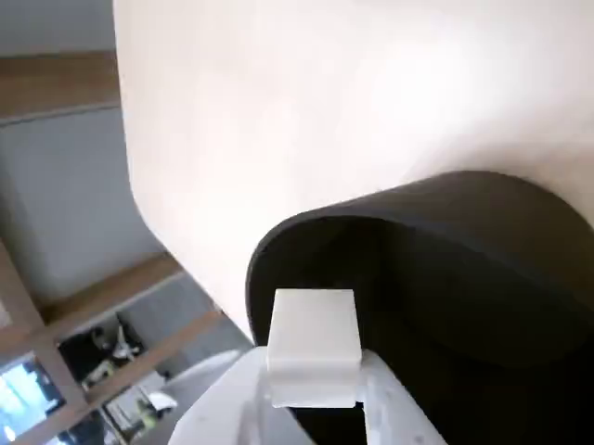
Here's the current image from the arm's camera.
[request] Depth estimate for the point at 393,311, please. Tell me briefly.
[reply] Seen from the camera, the point at 393,311 lies at a depth of 20.2 cm.
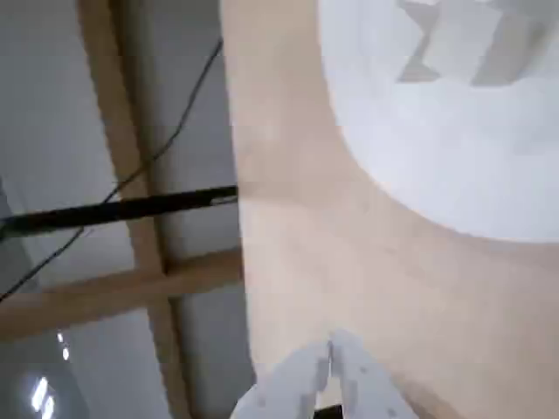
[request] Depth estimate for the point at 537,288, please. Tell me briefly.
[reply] Seen from the camera, the point at 537,288 lies at a depth of 14.3 cm.
